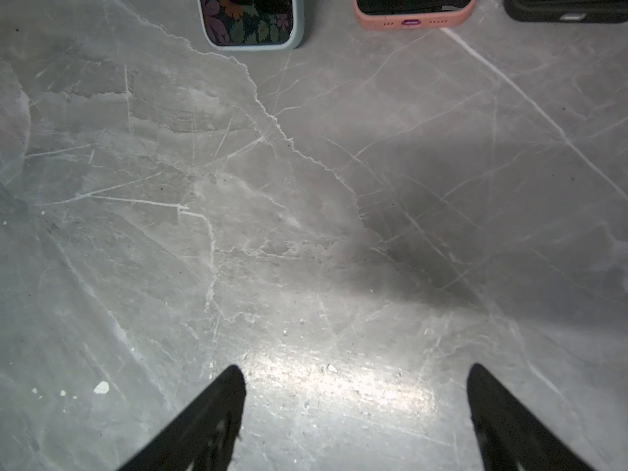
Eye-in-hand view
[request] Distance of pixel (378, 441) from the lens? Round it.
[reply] About 16 cm.
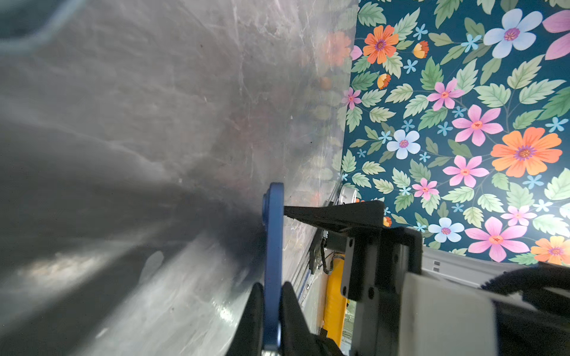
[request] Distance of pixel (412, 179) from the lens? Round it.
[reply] About 65 cm.
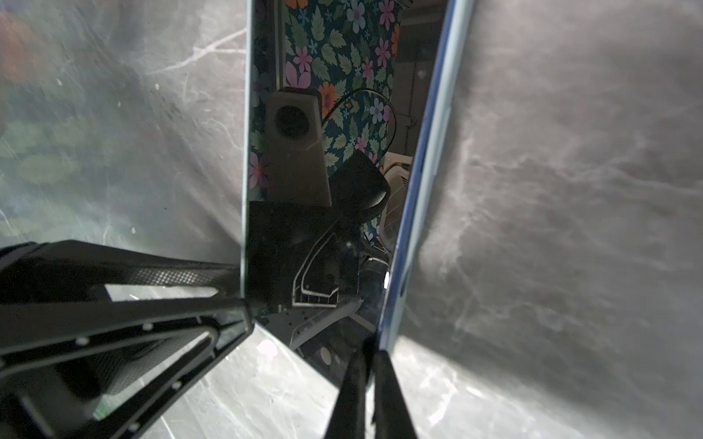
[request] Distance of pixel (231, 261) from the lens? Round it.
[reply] About 15 cm.
